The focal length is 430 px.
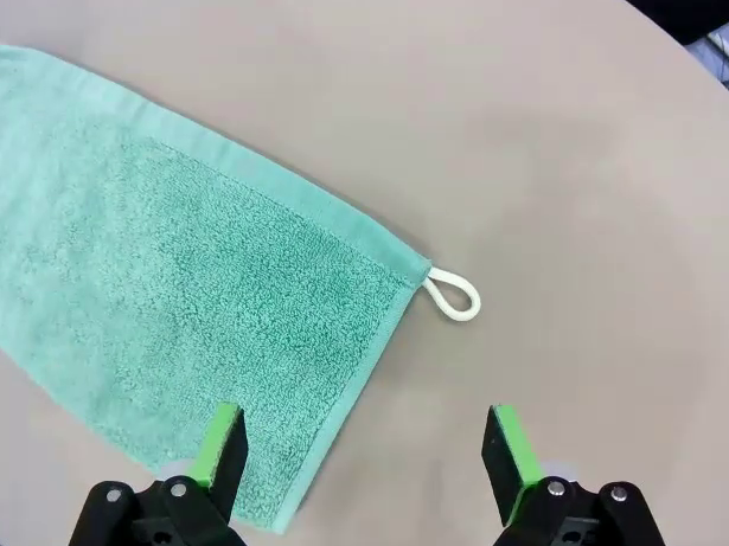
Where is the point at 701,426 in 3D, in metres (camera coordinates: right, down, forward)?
(0.222, 0.101, 0.207)

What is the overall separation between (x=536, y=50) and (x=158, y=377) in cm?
27.4

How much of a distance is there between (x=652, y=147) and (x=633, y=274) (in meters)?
0.08

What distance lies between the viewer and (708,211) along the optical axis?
0.21m

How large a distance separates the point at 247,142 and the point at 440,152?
0.320 feet

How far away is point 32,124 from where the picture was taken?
8.15 inches

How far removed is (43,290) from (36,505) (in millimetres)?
163

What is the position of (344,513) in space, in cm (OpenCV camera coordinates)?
(-1.1, 13.1, 20.9)

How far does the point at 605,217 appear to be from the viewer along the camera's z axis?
206 mm

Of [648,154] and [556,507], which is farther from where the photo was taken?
[648,154]

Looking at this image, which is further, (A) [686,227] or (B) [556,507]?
(A) [686,227]

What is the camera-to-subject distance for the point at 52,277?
20.8cm

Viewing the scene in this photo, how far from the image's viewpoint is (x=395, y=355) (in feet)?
0.68

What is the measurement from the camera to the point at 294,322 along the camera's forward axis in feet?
0.67

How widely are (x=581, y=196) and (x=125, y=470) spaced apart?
0.30 meters

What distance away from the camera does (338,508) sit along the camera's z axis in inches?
8.21

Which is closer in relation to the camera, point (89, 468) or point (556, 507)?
point (556, 507)

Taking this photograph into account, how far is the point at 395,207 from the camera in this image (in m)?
0.21

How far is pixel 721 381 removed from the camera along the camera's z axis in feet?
0.68

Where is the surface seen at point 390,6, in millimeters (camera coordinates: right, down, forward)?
(14, -147, 205)

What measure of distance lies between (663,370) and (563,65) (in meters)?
0.19
